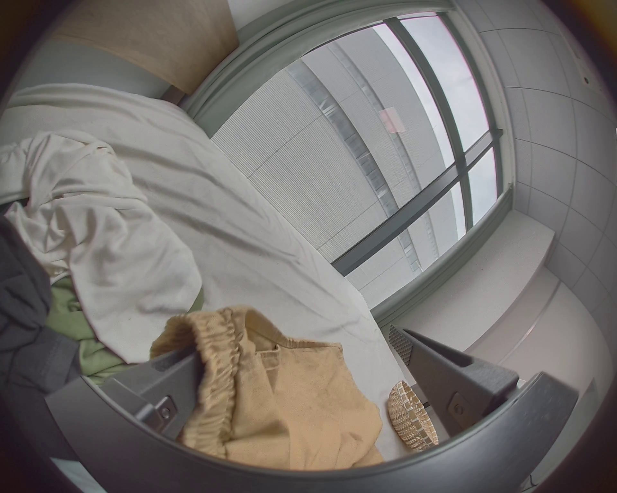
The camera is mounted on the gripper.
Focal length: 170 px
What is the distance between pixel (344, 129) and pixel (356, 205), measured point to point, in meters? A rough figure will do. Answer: 0.56 meters.
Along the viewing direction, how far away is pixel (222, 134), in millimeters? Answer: 814 millimeters.
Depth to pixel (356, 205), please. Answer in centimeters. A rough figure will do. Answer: 124 centimeters.
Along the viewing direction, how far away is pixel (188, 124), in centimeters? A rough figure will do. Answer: 54 centimeters.
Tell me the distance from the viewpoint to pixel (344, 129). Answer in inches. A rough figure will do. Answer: 37 inches.
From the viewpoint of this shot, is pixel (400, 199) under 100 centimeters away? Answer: Nope.
